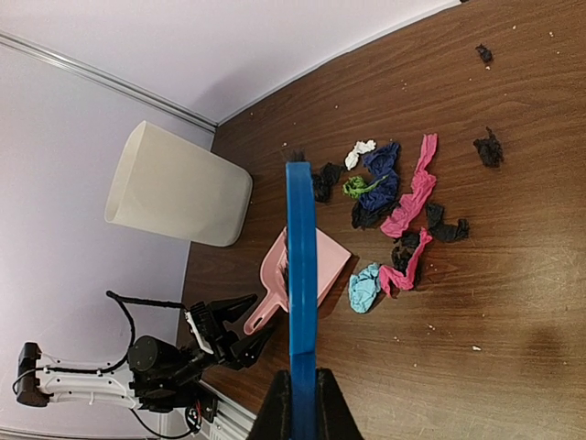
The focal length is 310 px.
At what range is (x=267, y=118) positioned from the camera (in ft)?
2.340

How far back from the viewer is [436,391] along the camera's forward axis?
289mm

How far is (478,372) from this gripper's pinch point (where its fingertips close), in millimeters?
279

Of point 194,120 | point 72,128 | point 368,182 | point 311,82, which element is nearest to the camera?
point 368,182

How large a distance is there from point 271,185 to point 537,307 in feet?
1.666

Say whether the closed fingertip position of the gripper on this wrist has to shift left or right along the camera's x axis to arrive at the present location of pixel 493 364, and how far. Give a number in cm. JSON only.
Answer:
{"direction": "right", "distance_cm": 20.3}

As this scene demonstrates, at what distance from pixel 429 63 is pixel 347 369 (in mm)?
467

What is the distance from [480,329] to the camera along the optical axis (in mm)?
279

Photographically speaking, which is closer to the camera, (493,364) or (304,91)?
(493,364)

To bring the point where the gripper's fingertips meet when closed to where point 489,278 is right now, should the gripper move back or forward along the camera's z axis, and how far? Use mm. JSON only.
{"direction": "forward", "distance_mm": 196}

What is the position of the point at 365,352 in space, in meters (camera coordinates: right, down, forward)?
(0.089, 0.174, 0.372)

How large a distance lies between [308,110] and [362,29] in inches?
7.97

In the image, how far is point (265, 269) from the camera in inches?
20.33

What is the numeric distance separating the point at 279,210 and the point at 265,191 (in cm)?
7.1

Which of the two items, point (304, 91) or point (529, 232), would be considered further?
point (304, 91)

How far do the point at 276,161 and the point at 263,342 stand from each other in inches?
14.02

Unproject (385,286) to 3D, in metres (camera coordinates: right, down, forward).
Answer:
(0.108, 0.084, 0.367)

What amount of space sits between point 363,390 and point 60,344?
2.439 feet

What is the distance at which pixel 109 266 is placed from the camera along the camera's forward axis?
718 millimetres

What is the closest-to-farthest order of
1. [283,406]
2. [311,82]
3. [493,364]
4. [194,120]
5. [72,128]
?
[283,406] < [493,364] < [311,82] < [72,128] < [194,120]

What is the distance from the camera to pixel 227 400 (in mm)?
544

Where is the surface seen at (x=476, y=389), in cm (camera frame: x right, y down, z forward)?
(19.1, 18.2, 25.8)

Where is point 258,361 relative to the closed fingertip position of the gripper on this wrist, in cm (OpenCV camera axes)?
(-7.1, 20.0, 41.8)

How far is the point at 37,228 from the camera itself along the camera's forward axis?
59.4 centimetres

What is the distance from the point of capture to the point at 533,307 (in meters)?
0.243

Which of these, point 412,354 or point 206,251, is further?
point 206,251

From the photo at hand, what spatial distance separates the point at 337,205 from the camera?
48.0 cm
